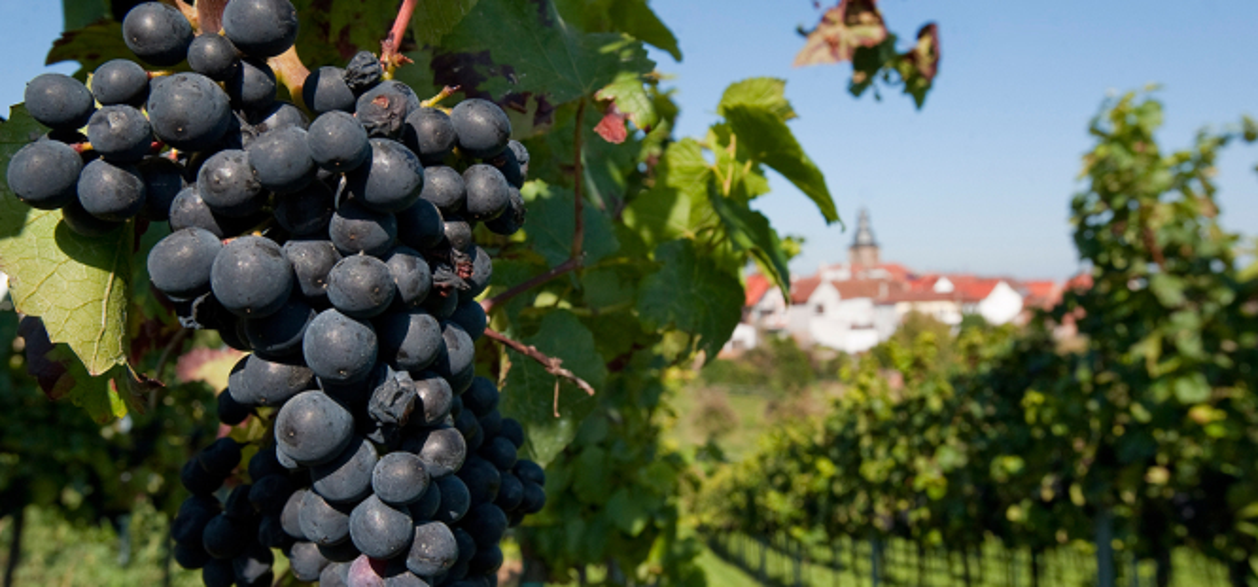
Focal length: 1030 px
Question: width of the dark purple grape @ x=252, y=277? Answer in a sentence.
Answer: It's about 1.5cm across.

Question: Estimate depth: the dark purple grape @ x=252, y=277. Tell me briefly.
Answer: Approximately 18.3cm.

